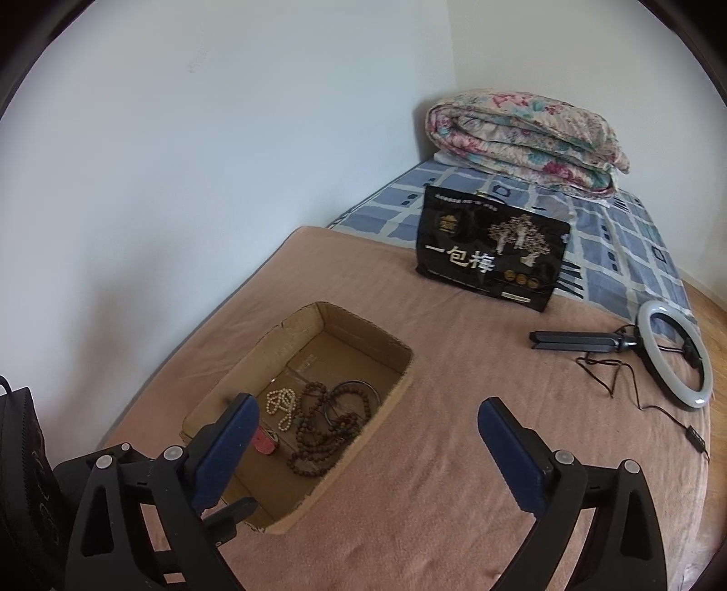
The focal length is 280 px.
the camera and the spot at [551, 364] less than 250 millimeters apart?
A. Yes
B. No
B. No

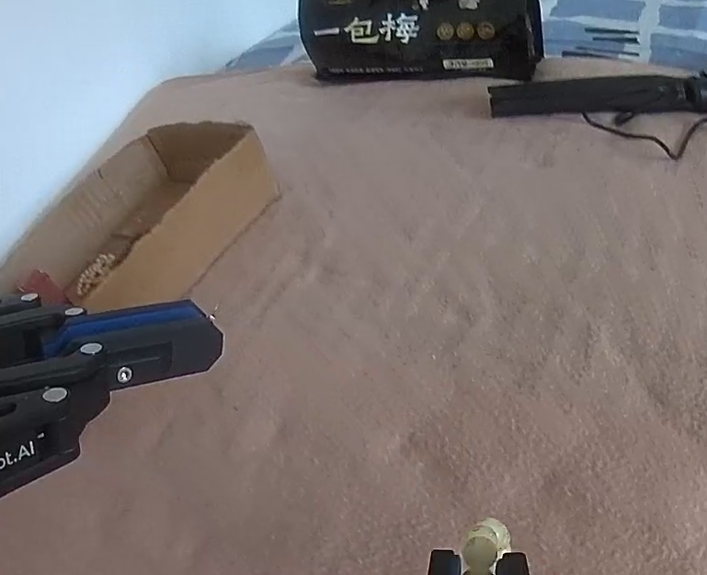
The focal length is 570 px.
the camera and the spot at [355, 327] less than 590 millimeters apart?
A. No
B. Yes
B. Yes

